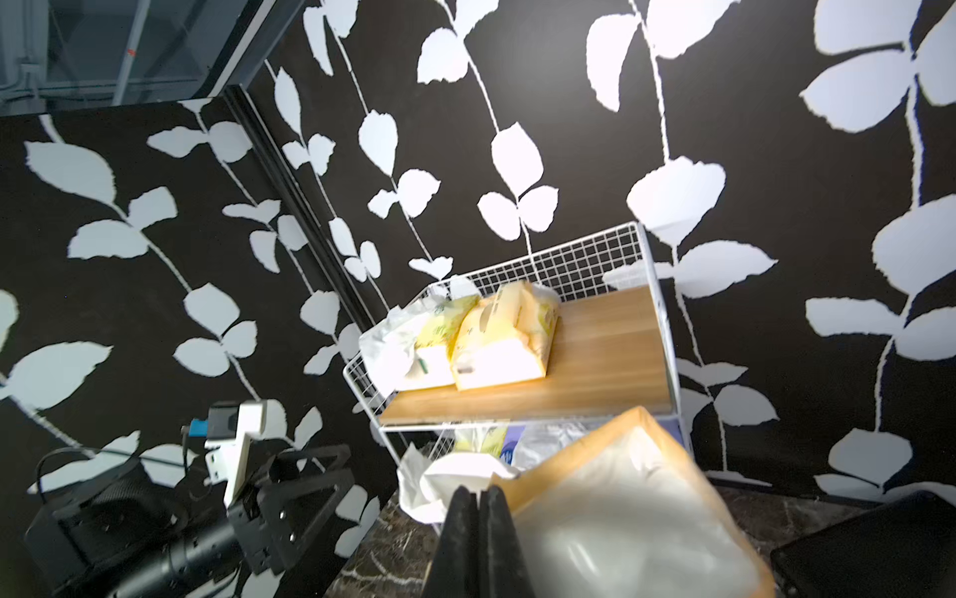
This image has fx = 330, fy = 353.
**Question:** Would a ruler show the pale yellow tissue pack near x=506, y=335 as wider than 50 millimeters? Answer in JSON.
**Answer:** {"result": true}

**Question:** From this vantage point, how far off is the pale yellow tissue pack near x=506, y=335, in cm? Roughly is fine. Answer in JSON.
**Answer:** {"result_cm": 31}

